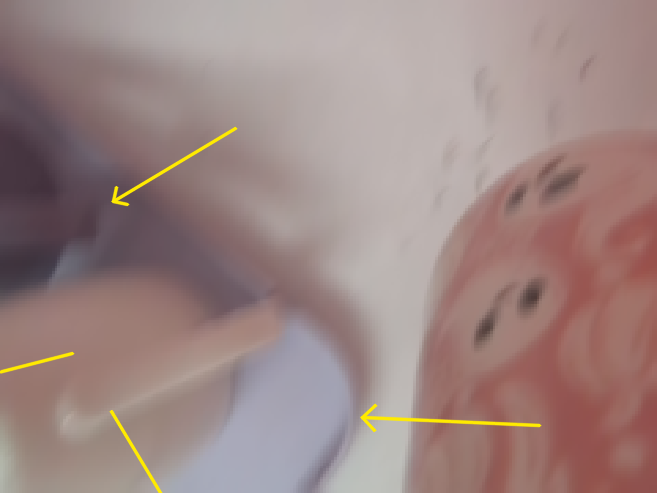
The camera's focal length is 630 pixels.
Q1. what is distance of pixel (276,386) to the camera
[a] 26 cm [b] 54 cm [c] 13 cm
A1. a

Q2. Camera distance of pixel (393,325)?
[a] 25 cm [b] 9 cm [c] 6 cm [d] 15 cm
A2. a

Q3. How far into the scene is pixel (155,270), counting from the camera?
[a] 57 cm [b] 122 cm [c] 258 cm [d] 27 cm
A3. d

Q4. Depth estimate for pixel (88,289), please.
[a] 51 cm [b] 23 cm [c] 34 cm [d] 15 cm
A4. b

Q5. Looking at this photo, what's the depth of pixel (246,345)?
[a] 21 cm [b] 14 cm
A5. a

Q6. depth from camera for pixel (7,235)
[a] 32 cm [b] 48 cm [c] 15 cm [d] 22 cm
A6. d

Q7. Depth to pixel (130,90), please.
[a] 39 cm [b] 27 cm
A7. b

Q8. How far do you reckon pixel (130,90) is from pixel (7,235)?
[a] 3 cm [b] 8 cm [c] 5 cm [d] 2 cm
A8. b

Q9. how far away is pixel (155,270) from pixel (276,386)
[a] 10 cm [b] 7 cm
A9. b

